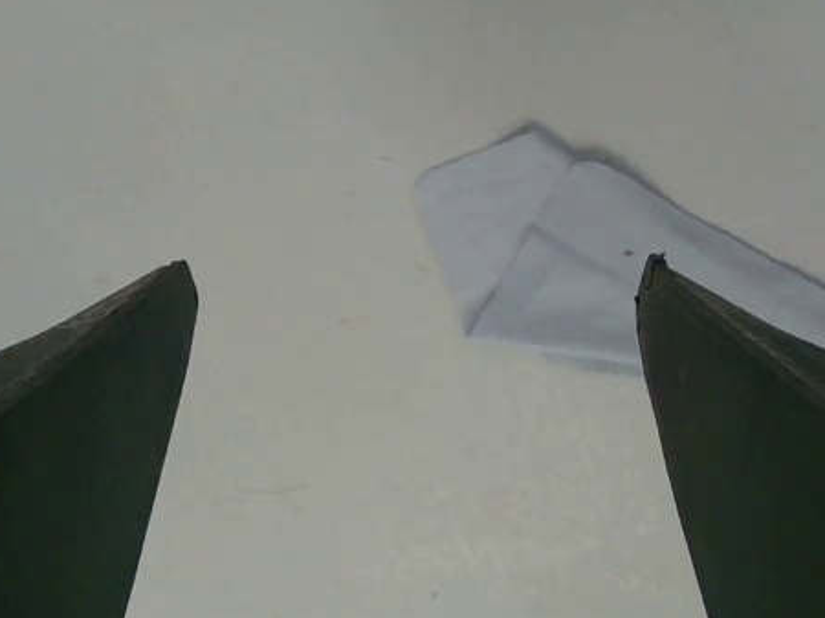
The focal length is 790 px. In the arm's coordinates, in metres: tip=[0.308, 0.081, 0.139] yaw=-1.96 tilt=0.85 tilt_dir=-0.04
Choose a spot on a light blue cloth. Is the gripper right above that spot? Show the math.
Light blue cloth: at (572, 263)
Going straight down, the gripper lands at: (550, 210)
Offset right in the picture: about 0.007 m
Offset up in the picture: about -0.018 m
Picture right, in the arm's axes = (cos(yaw), sin(yaw)) = (cos(-1.96), sin(-1.96)) = (-0.379, -0.925)
Picture up, in the arm's axes = (-sin(yaw), cos(yaw)) = (0.925, -0.379)
Move = offset right * picture right + offset up * picture up = 0.007 * (-0.379, -0.925) + (-0.018) * (0.925, -0.379) = (-0.019, 0.000) m
Goal = tip + move = (0.308, 0.081) + (-0.019, 0.000) = (0.289, 0.081) m
Length of the move = sqrt((-0.019)^2 + 0.000^2) = 0.019 m
Lined up (within 0.02 m)? 0.019 < 0.02, so yes
